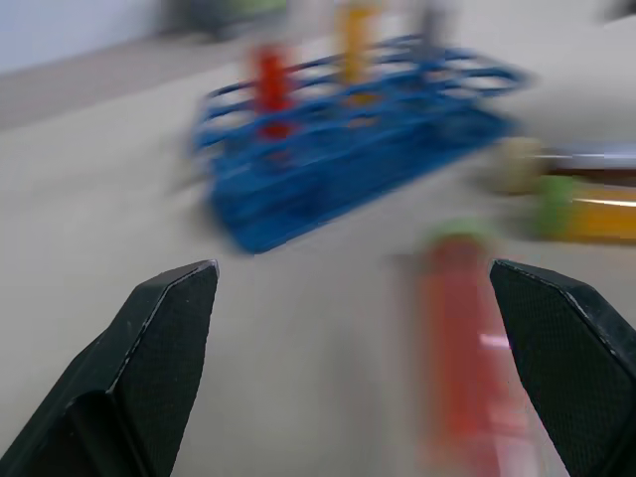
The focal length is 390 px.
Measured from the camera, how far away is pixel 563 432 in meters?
0.071

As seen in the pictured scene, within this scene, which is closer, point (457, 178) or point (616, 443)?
point (616, 443)

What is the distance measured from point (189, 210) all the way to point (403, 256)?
14.3 cm

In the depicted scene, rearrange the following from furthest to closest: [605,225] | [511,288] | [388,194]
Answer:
[388,194], [605,225], [511,288]

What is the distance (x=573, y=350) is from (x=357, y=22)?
0.862 ft

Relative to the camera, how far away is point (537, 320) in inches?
3.15

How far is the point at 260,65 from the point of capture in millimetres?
250

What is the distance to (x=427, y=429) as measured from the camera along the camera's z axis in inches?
5.71

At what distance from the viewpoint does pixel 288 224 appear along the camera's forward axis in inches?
9.39

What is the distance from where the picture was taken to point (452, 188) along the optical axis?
0.261 m

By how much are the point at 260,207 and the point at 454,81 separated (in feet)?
0.605

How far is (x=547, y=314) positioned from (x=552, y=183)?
0.540 feet

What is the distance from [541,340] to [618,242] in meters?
0.178

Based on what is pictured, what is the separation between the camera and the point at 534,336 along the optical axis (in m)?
0.081

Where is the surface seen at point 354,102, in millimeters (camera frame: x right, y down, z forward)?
(27, -102, 290)

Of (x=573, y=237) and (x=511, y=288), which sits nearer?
(x=511, y=288)

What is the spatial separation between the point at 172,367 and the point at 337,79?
10.62 inches

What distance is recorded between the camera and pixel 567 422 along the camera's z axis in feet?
0.228

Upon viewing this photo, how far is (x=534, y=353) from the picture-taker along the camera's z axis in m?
0.082

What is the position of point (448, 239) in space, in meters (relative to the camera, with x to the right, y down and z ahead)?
(0.064, 0.000, 0.193)

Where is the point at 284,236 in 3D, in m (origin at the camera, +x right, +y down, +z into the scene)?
(-0.020, -0.002, 0.234)

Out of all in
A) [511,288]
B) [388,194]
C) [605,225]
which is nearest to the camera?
[511,288]

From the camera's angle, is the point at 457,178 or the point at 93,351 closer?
the point at 93,351
